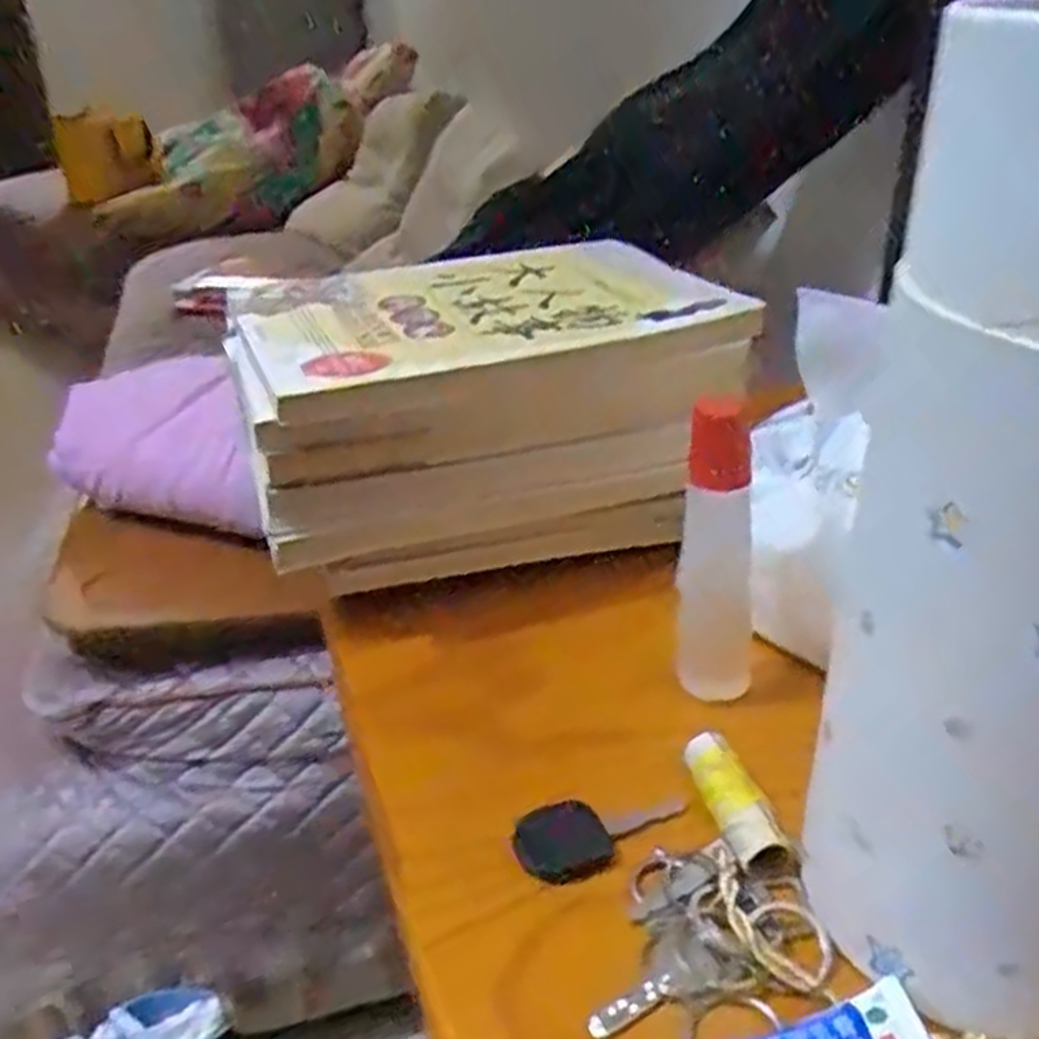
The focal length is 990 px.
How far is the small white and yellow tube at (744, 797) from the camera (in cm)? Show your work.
Edges: (697, 734), (775, 875)
Physical size ≈ 5.6 cm
Size in the image = √((775 - 697)² + (875 - 734)²) = 161 px
Depth = focal length · physical size / size in the image = 990 · 5.6 / 161 = 34.4 cm
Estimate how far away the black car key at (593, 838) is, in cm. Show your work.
Edges: (514, 855), (685, 809)
Physical size ≈ 6.3 cm
Size in the image = √((685 - 514)² + (855 - 809)²) = 177 px
Depth = focal length · physical size / size in the image = 990 · 6.3 / 177 = 35.2 cm
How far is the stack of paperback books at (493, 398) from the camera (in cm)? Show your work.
Edges: (240, 402), (764, 320)
Physical size ≈ 26.9 cm
Size in the image = √((764 - 240)² + (402 - 320)²) = 530 px
Depth = focal length · physical size / size in the image = 990 · 26.9 / 530 = 50.2 cm
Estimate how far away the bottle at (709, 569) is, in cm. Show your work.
Edges: (713, 398), (713, 702)
Physical size ≈ 11.9 cm
Size in the image = 702 - 398 = 304 px
Depth = focal length · physical size / size in the image = 990 · 11.9 / 304 = 38.8 cm
